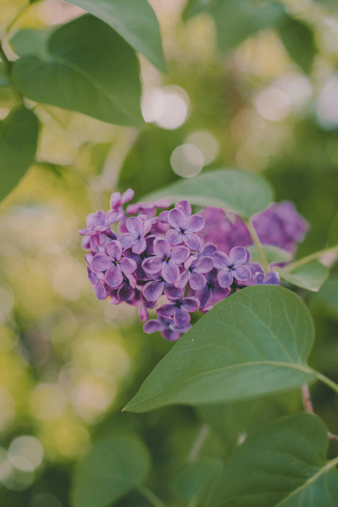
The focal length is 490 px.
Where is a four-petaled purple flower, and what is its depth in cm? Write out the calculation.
Pixel: (183, 225)
Edge pixels: (175, 206), (195, 250)
Apparent size = √((195 - 175)² + (250 - 206)²) = 48 px
Real size ≈ 1.8 cm
Depth = focal length × real size / apparent size = 490 × 1.8 / 48 = 18.4 cm
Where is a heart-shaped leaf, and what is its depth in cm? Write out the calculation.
Pixel: (235, 352)
Edge pixels: (124, 408), (310, 316)
Apparent size = √((310 - 124)² + (408 - 316)²) = 208 px
Real size ≈ 7.3 cm
Depth = focal length × real size / apparent size = 490 × 7.3 / 208 = 17.2 cm
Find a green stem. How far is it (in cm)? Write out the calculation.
Pixel: (258, 245)
Edge pixels: (248, 219), (268, 272)
Apparent size = √((268 - 248)² + (272 - 219)²) = 57 px
Real size ≈ 2.6 cm
Depth = focal length × real size / apparent size = 490 × 2.6 / 57 = 22.4 cm
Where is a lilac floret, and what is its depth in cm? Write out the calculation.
Pixel: (165, 260)
Edge pixels: (146, 273), (186, 247)
Apparent size = √((186 - 146)² + (273 - 247)²) = 48 px
Real size ≈ 1.8 cm
Depth = focal length × real size / apparent size = 490 × 1.8 / 48 = 18.4 cm
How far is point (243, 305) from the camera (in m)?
0.179
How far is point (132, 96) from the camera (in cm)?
22.6
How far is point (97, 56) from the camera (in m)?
0.225
